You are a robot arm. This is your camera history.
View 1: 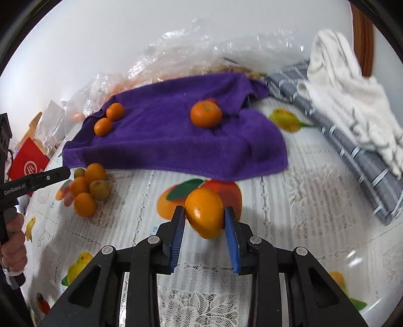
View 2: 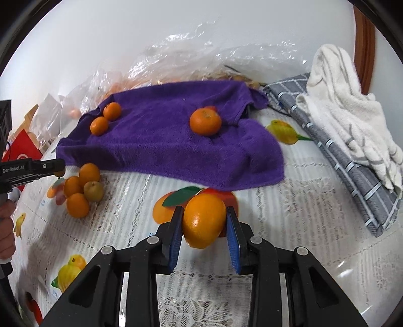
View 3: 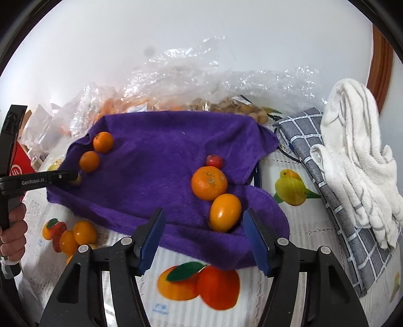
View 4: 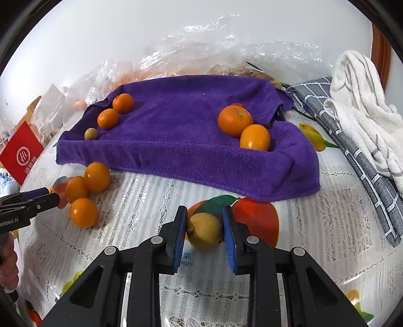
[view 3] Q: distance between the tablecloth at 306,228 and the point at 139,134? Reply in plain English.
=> Around 12.5in.
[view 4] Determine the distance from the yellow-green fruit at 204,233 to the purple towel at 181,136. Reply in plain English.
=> Roughly 5.1in.
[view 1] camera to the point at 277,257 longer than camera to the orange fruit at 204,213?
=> no
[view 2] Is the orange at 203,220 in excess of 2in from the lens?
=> yes
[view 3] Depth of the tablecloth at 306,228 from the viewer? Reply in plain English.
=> I'd estimate 6.0in.
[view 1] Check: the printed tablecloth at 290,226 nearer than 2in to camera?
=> no
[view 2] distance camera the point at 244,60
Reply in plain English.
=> Maybe 9.2in.
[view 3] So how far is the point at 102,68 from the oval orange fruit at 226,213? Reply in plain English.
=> 19.2in or so.
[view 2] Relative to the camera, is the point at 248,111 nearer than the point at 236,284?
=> no
